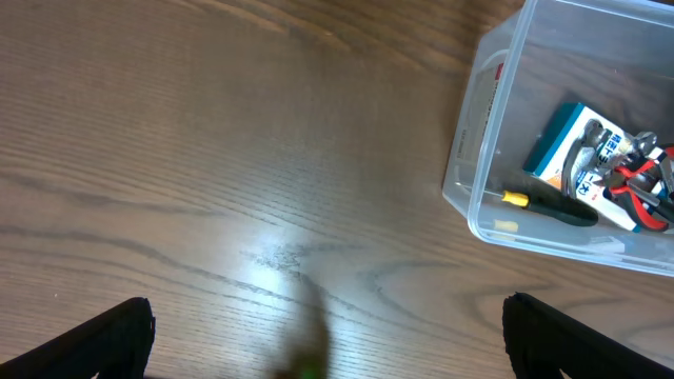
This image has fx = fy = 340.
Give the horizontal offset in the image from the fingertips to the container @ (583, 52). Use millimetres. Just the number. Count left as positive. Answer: -236
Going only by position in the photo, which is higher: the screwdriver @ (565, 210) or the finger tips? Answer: the screwdriver @ (565, 210)
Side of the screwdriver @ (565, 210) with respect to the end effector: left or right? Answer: right
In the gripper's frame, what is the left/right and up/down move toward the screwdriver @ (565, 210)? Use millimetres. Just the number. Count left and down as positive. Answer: -232, 101
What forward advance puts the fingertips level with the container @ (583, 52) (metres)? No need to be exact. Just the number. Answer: 0.28
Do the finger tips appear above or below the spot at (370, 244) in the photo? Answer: below
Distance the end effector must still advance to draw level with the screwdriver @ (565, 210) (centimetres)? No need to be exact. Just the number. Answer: 23
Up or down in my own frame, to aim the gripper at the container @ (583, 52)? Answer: up
